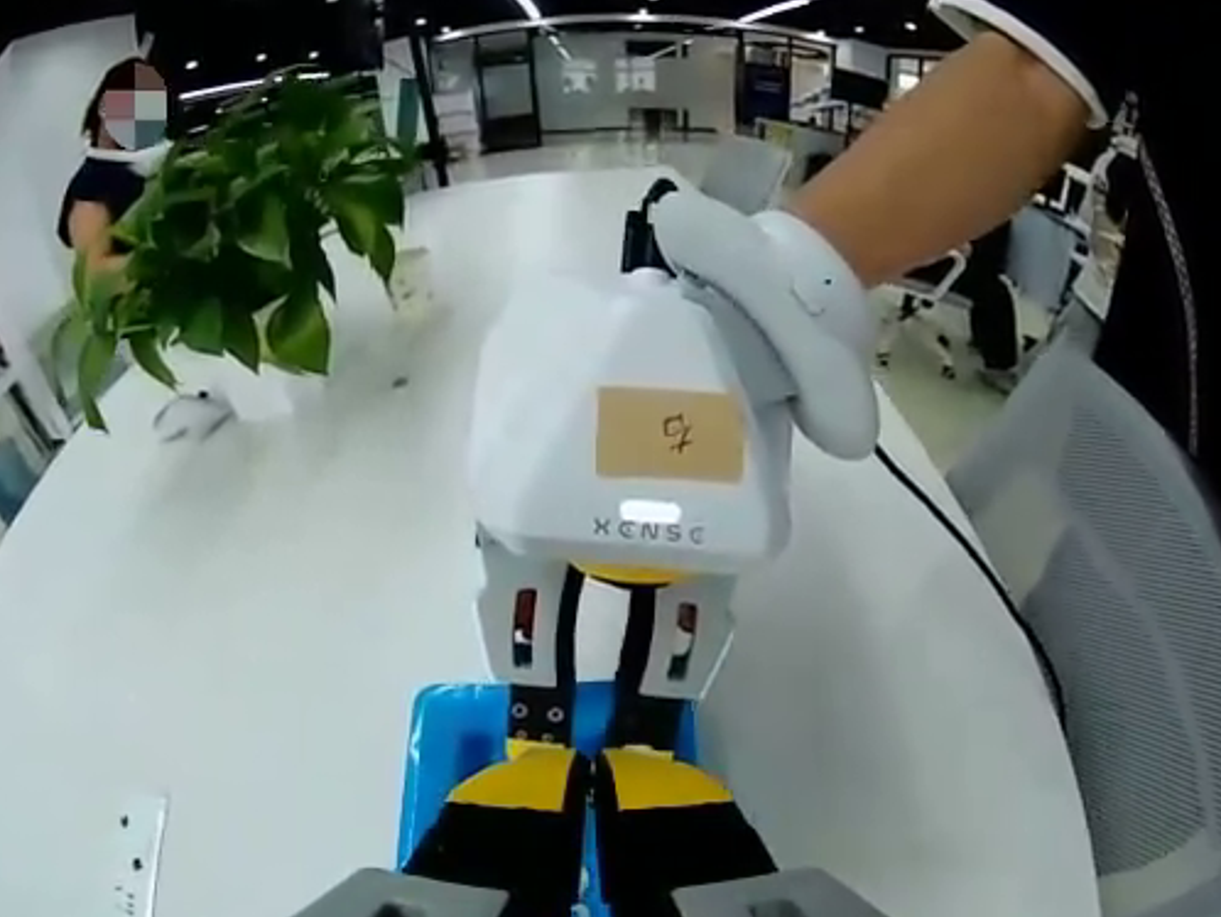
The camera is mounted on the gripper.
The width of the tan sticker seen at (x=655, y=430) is 1.5 cm.
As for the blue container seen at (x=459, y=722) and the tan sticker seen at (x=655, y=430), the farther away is the blue container.
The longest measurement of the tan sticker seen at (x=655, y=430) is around 2.6 cm.
